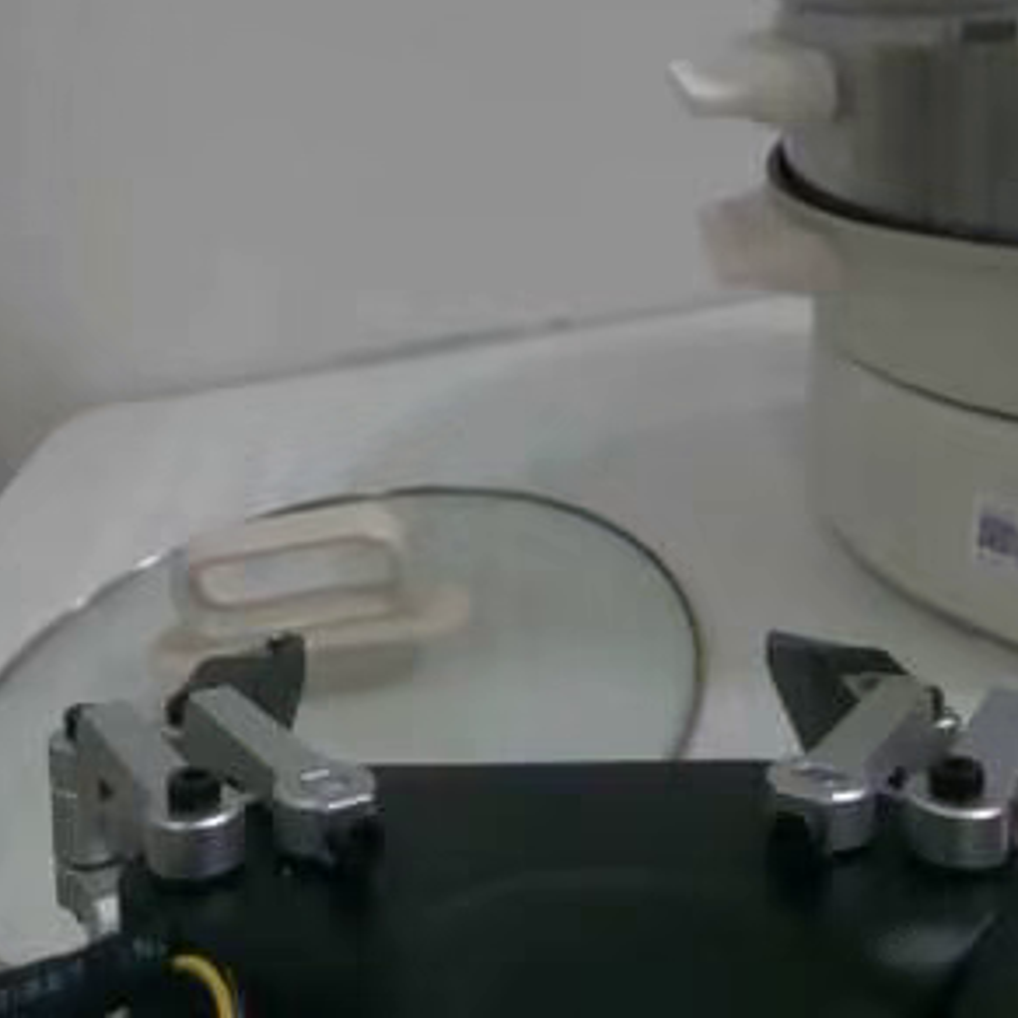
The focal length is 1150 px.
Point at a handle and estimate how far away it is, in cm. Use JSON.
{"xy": [767, 82], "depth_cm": 36.3}
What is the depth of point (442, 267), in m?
0.716
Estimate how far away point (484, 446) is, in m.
0.598
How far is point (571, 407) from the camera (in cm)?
62.2
